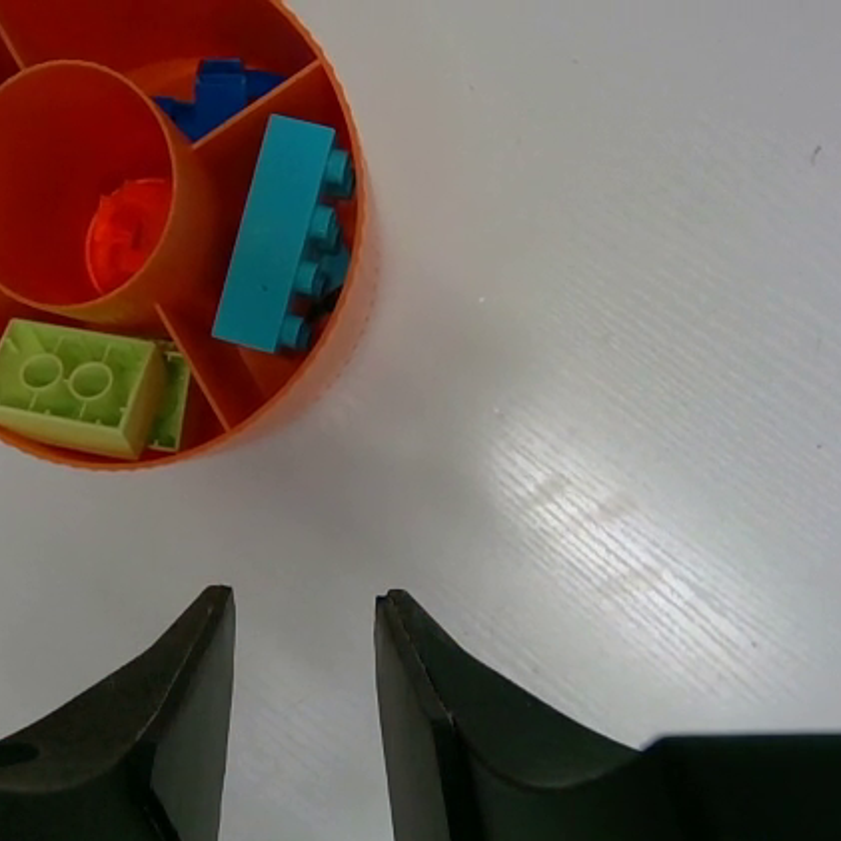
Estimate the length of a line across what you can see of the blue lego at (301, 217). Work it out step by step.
True span ≈ 6.3 cm
Endpoints: (266, 350), (325, 128)
Span in pixels = sqrt((325 - 266)^2 + (350 - 128)^2) = 230 px
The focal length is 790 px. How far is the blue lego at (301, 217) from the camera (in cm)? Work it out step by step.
Depth = focal length * true span / span in pixels = 790 * 6.3 / 230 = 21.6 cm
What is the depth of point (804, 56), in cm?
27.2
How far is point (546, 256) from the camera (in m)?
0.292
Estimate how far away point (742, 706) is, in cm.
29.3
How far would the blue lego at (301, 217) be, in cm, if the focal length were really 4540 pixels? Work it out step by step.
Depth = focal length * true span / span in pixels = 4540 * 6.3 / 230 = 124.4 cm
